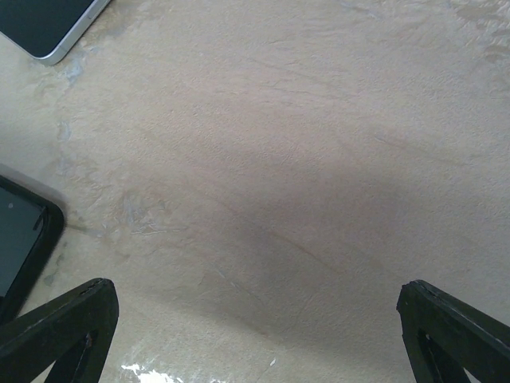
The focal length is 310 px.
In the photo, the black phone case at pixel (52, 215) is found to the left of the gripper.
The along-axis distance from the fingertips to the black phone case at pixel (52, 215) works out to 7 cm.
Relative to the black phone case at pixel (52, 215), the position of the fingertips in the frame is lower.
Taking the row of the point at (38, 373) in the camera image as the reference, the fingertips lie above it.
